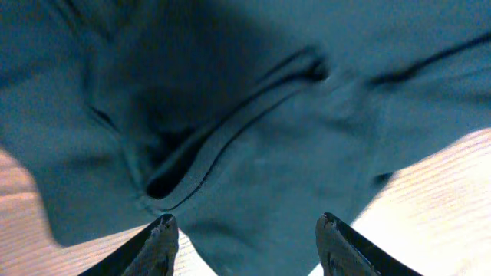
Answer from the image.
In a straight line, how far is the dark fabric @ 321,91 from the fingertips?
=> ~4.6 inches
